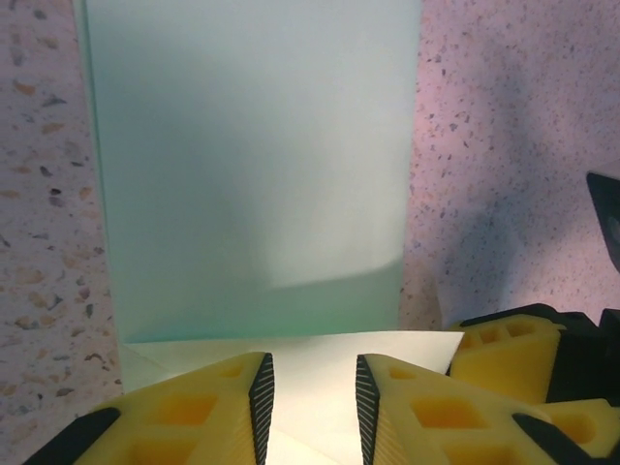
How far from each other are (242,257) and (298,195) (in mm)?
24

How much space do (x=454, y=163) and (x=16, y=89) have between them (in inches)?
5.54

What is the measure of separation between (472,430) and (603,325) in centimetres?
12.5

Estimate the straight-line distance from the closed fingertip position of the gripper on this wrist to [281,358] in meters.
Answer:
0.027

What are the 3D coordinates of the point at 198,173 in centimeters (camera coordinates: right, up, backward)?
(-2.7, 1.4, -9.1)

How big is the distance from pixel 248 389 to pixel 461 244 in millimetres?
128

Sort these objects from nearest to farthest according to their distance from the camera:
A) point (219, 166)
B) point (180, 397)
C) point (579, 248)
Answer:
point (180, 397) → point (219, 166) → point (579, 248)

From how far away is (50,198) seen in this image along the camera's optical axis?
0.074 meters

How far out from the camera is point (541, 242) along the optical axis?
0.220 m

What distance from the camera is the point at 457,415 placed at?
6.8 cm

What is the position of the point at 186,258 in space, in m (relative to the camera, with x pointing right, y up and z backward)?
(-0.030, -0.006, -0.093)

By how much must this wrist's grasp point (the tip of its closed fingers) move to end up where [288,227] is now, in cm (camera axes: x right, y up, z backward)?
(-0.8, 3.6, -1.6)

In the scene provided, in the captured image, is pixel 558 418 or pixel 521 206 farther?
pixel 521 206

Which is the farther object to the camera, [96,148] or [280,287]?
[280,287]

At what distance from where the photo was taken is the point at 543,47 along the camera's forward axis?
0.180m

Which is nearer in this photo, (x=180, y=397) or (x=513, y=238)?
(x=180, y=397)

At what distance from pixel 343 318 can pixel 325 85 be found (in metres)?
0.075

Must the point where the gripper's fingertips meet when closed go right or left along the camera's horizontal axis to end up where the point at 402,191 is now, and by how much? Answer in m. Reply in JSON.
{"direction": "right", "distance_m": 0.032}

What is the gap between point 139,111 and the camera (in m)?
0.081

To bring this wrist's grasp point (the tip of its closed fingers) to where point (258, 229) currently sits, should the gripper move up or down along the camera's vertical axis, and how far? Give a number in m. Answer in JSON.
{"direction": "up", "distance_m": 0.035}

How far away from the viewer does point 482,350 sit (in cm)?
14.5

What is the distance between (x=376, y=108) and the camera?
12.2 centimetres

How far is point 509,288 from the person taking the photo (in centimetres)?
20.5

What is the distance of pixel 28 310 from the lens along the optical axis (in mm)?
75

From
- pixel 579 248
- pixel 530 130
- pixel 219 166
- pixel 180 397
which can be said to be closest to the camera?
pixel 180 397

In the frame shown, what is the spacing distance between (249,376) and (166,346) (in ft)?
0.101

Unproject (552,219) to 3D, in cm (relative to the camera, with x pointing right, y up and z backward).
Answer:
(14.5, 0.7, -22.3)
